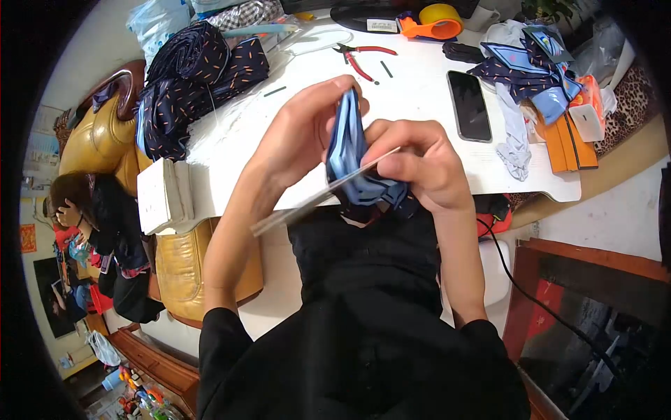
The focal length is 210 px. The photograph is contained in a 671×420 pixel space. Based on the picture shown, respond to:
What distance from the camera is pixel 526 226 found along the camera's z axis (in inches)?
36.45

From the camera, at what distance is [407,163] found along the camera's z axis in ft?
0.51

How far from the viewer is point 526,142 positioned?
31.9cm

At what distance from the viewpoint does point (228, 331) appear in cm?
22.5

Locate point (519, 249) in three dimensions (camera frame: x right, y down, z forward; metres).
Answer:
(1.067, 0.206, 1.013)

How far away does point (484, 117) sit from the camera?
0.34m

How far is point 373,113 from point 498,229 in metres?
0.57

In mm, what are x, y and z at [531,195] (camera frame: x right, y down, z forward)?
(774, -91, 660)

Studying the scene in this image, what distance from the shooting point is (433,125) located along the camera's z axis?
0.17 m

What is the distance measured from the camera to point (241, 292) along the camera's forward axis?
1.10 meters

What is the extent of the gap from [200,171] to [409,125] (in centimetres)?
42.8

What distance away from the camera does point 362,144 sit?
0.537 ft

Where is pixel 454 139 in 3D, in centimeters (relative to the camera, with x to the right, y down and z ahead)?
(20.1, -14.6, 35.4)

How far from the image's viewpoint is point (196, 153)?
372 mm
